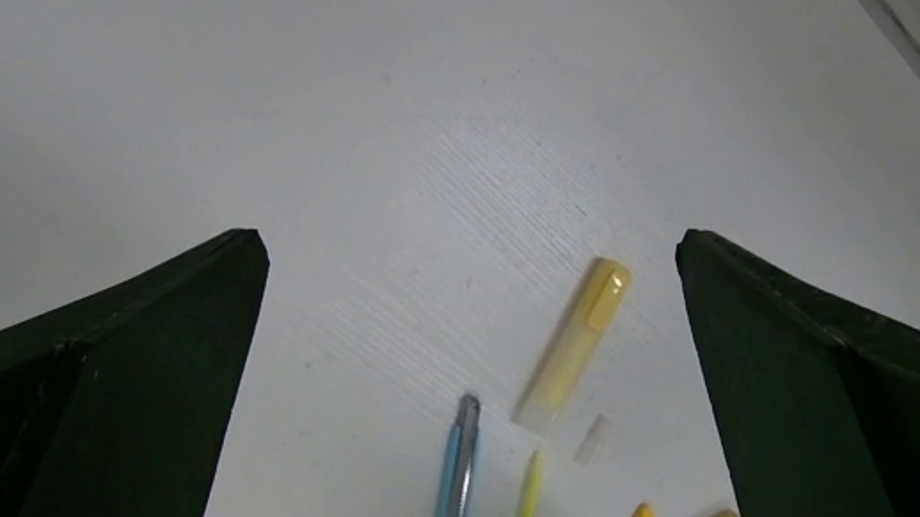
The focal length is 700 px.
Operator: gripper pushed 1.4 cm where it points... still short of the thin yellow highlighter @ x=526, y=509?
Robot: yes
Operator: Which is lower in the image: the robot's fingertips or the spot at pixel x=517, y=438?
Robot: the spot at pixel x=517, y=438
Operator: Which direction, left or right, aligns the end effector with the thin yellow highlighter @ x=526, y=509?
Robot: right
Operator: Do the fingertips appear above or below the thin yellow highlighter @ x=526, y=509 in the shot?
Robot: above
